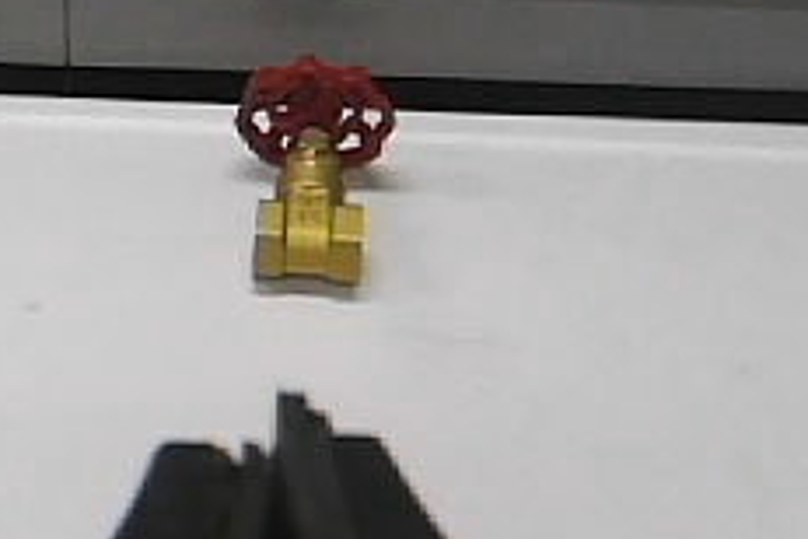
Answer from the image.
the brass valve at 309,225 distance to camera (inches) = 21
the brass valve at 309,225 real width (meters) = 0.03
